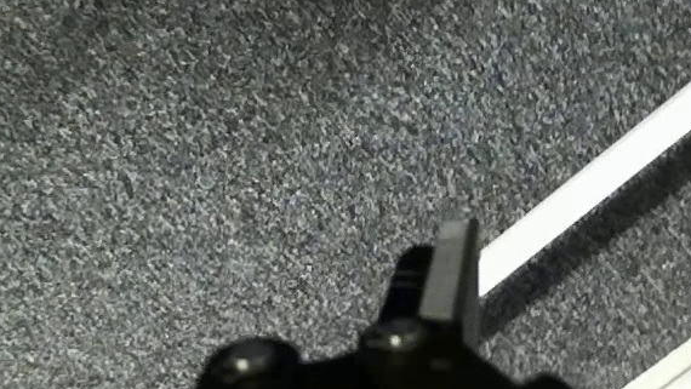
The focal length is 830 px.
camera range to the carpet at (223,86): 888 millimetres
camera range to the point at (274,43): 868 millimetres
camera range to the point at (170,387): 993 millimetres
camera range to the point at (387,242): 908 millimetres
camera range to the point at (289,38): 864 millimetres
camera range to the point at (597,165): 655 millimetres
